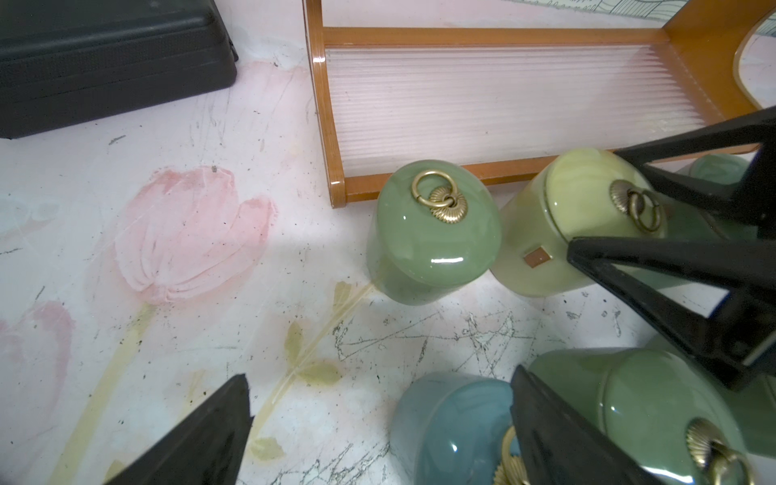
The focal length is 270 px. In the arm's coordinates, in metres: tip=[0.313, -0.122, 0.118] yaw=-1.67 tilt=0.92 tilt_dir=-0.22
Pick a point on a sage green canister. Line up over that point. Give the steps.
Sage green canister: pixel (429, 253)
Spot straight below the gripper: (361, 381)
Error right in the picture ≈ 0.027 m
Error up in the picture ≈ 0.057 m
Picture right, in the arm's axes = (cos(yaw), sin(yaw)) = (cos(-1.67), sin(-1.67)) = (-0.099, -0.995)
Picture up, in the arm's axes = (-sin(yaw), cos(yaw)) = (0.995, -0.099)
Move = error right * picture right + error up * picture up = 0.027 * (-0.099, -0.995) + 0.057 * (0.995, -0.099) = (0.054, -0.033) m
Target = tip + move = (0.313, -0.122) + (0.054, -0.033) = (0.367, -0.155) m
Length of the move = sqrt(0.054^2 + (-0.033)^2) = 0.063 m
Lined up already (within 0.02 m)? 0.063 >= 0.02, so no
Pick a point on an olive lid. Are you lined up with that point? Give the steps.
Olive lid: pixel (586, 213)
Spot straight below the gripper: (361, 381)
Error right in the picture ≈ 0.119 m
Error up in the picture ≈ 0.080 m
Picture right, in the arm's axes = (cos(yaw), sin(yaw)) = (cos(-1.67), sin(-1.67)) = (-0.099, -0.995)
Picture up, in the arm's axes = (-sin(yaw), cos(yaw)) = (0.995, -0.099)
Move = error right * picture right + error up * picture up = 0.119 * (-0.099, -0.995) + 0.080 * (0.995, -0.099) = (0.068, -0.126) m
Target = tip + move = (0.313, -0.122) + (0.068, -0.126) = (0.381, -0.248) m
Length of the move = sqrt(0.068^2 + (-0.126)^2) = 0.143 m
Lined up (within 0.02 m)? 0.143 >= 0.02, so no
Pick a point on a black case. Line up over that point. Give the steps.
Black case: pixel (95, 59)
Spot straight below the gripper: (361, 381)
Error right in the picture ≈ -0.198 m
Error up in the picture ≈ 0.195 m
Picture right, in the arm's axes = (cos(yaw), sin(yaw)) = (cos(-1.67), sin(-1.67)) = (-0.099, -0.995)
Picture up, in the arm's axes = (-sin(yaw), cos(yaw)) = (0.995, -0.099)
Move = error right * picture right + error up * picture up = -0.198 * (-0.099, -0.995) + 0.195 * (0.995, -0.099) = (0.214, 0.178) m
Target = tip + move = (0.313, -0.122) + (0.214, 0.178) = (0.527, 0.056) m
Length of the move = sqrt(0.214^2 + 0.178^2) = 0.278 m
Lined up already (within 0.02 m)? 0.278 >= 0.02, so no
